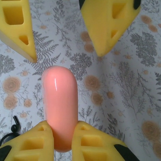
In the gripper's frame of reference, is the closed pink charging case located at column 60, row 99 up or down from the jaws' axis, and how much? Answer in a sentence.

From the hand camera's perspective, the closed pink charging case located at column 60, row 99 is offset from the gripper centerline by 2.8 centimeters up.

